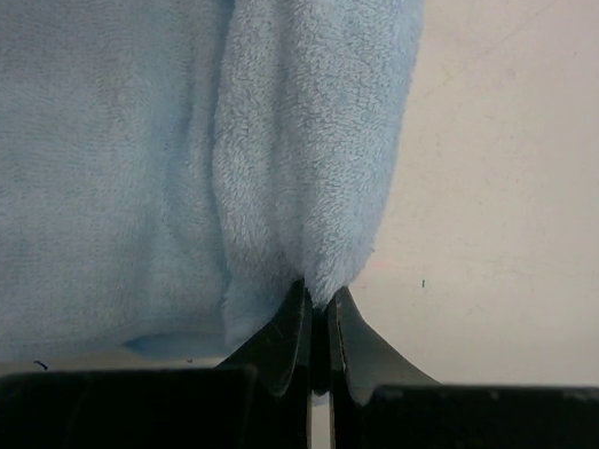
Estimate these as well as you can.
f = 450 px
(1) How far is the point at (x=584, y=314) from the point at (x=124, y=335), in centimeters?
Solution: I get 32.9 cm.
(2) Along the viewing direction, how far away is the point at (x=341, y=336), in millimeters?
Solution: 97 mm from the camera.
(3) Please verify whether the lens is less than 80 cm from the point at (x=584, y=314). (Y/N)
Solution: Y.
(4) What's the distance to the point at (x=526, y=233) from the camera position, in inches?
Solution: I'd say 11.4 in.
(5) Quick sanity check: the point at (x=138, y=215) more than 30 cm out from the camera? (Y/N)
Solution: N.
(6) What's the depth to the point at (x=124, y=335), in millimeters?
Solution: Close to 163 mm.
